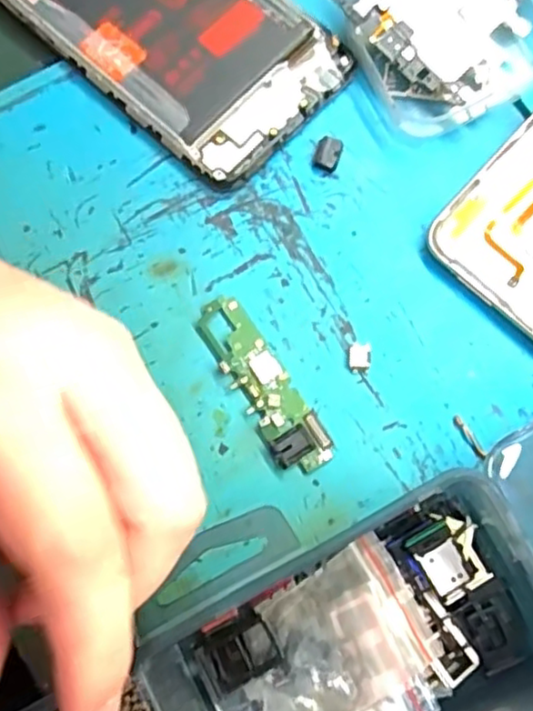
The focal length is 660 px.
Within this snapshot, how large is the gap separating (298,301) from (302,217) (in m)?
0.03

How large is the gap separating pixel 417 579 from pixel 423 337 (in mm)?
80

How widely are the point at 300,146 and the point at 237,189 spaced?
28 mm

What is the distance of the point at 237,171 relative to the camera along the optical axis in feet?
0.79

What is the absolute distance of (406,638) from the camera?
0.19 m

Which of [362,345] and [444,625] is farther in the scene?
[362,345]

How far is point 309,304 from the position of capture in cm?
22.9

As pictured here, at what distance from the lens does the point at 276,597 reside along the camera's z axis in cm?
19.9

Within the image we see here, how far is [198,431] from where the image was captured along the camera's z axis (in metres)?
0.22

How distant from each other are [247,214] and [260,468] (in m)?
0.09

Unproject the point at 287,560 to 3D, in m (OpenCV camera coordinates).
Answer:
(0.006, 0.055, 0.175)

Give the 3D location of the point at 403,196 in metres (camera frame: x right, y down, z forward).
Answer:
(0.050, -0.058, 0.239)

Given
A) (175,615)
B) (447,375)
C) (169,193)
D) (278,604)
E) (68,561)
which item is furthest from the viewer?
(169,193)

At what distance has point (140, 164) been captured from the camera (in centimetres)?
24.7

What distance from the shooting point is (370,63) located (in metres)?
0.24

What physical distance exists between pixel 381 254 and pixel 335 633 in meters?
0.13

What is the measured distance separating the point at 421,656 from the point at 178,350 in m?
0.12

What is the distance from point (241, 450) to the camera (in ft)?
0.72

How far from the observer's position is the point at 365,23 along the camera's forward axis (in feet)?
0.78

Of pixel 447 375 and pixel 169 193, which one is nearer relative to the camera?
pixel 447 375

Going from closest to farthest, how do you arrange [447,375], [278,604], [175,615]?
[175,615]
[278,604]
[447,375]

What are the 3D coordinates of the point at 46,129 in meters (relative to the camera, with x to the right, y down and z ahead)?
(-0.079, -0.082, 0.255)

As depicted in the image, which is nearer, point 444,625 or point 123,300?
point 444,625
